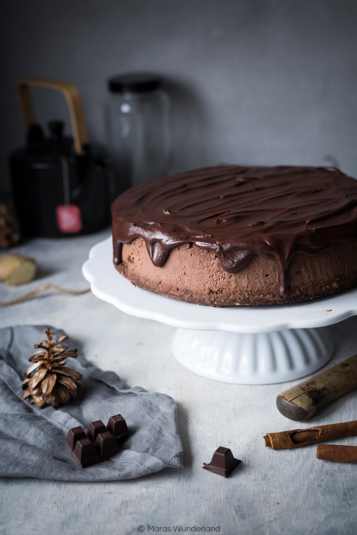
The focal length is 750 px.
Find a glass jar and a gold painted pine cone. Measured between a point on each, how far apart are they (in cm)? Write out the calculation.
Glass jar: at (137, 129), depth ≈ 95.6 cm
Gold painted pine cone: at (51, 374), depth ≈ 58.9 cm
Difference across the image ≈ 26.5 cm
Depth difference = 95.6 - 58.9 = 36.7 cm
Straight-line distance = √(difference across the image² + depth difference²) = √(26.5² + 36.7²) = 45.3 cm
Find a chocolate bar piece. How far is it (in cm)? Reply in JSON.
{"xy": [96, 440], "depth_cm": 54.1}
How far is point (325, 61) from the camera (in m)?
0.92
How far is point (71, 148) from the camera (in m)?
0.89
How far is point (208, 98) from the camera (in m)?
0.97
